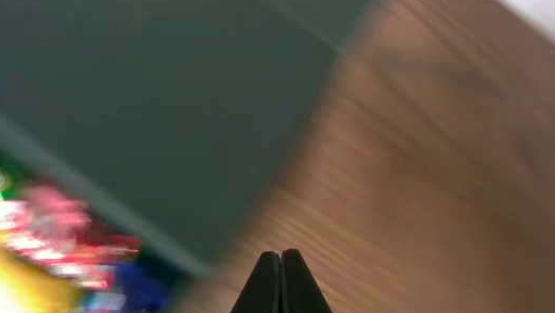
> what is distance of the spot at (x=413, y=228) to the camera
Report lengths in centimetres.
24.9 centimetres
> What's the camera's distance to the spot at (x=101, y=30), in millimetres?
237 millimetres
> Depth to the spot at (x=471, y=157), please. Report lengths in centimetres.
25.7 centimetres
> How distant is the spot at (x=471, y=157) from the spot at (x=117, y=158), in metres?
0.254 metres
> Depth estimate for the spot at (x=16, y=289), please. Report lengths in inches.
6.9 inches
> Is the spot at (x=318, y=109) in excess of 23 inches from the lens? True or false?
false
